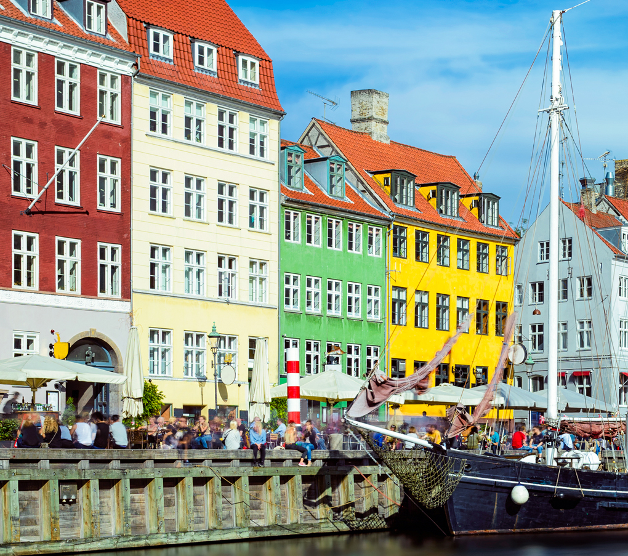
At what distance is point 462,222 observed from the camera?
70406 millimetres

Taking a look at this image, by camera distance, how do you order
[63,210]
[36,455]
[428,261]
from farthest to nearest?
1. [428,261]
2. [63,210]
3. [36,455]

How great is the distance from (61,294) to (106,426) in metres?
11.7

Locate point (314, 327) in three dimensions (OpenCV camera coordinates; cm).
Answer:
(2, 207, 6059)

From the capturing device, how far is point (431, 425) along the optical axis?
60.8 m

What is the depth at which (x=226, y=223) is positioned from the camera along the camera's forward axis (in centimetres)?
5652

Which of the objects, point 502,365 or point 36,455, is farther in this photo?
point 502,365

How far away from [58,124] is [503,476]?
20.0m

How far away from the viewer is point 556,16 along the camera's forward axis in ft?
157

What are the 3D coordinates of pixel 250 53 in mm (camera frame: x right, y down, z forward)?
(-2594, -9121, 58593)

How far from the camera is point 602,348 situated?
77.8 meters

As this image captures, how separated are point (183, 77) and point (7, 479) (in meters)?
25.2

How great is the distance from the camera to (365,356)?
208 ft

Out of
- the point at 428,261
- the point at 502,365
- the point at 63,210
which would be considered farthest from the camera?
the point at 428,261

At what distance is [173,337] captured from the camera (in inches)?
2108

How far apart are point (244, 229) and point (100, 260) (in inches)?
318

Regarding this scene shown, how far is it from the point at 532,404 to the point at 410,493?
11.7 m

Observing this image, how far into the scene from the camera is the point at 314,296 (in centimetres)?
6090

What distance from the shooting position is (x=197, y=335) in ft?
179

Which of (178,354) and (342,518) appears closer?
(342,518)

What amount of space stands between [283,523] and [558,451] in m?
8.37

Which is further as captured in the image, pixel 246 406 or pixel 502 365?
pixel 246 406

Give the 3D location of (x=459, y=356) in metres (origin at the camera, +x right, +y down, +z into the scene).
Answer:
(6.90, 3.71, 68.21)
